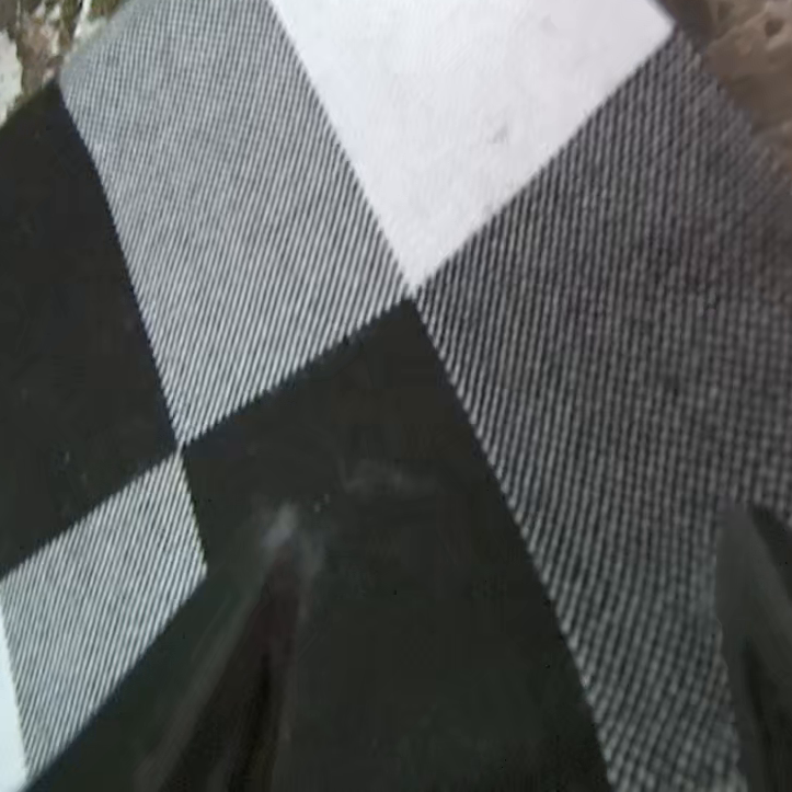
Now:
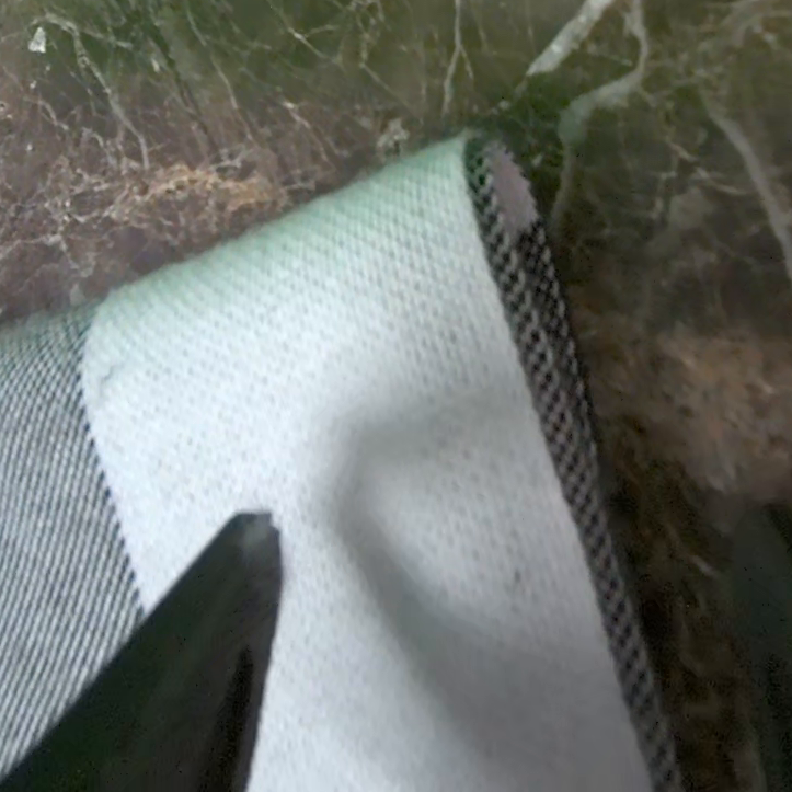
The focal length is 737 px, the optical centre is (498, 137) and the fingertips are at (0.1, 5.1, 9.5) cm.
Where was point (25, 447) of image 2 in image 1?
out of view
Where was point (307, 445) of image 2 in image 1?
out of view
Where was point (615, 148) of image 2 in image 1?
out of view
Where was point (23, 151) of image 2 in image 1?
out of view
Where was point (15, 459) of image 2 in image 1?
[186, 2]
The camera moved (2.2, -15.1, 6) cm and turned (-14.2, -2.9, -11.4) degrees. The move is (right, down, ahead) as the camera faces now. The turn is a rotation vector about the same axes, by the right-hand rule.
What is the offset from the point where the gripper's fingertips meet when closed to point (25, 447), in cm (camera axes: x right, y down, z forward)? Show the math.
Same point in image 1: out of view, so can't triangulate
Depth ≈ 12.8 cm
Right of the camera ≈ -8.2 cm
Down from the camera ≈ 5.0 cm
Offset = (right, down, depth) - fingertips = (-8.2, 5.0, 12.8) - (0.1, 5.1, 9.5) = (-8.3, -0.1, 3.3) cm
Would the fingertips close on that exact spot? no
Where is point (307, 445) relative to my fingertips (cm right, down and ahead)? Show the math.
Same point in image 1: out of view, so can't triangulate
Depth ≈ 10.5 cm
Right of the camera ≈ -2.7 cm
Down from the camera ≈ 4.1 cm
Offset = (right, down, depth) - fingertips = (-2.7, 4.1, 10.5) - (0.1, 5.1, 9.5) = (-2.8, -1.0, 1.0) cm
Would the fingertips close on that exact spot? maybe
